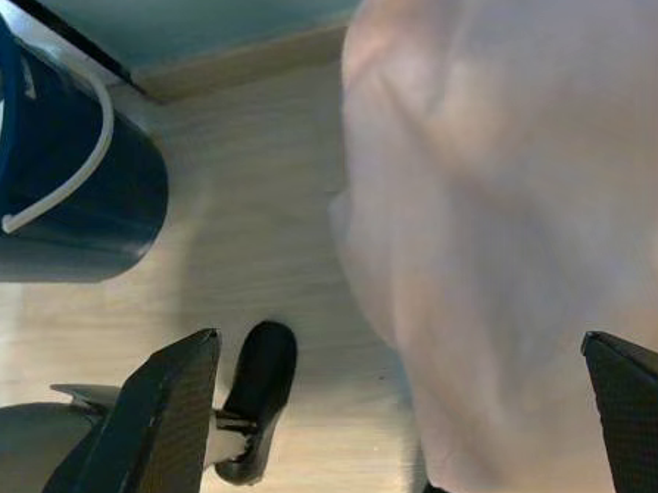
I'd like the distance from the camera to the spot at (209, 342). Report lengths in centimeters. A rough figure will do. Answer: The camera is 10 centimeters from the spot at (209, 342).
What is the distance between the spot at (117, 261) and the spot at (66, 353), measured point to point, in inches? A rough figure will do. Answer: ~6 inches
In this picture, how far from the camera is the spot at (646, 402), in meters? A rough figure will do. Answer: It's 0.09 meters away.
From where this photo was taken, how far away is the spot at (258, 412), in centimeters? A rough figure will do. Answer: I'd say 66 centimeters.
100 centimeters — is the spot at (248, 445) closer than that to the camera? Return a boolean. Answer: True
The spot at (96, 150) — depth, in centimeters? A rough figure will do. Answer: 61 centimeters, roughly.
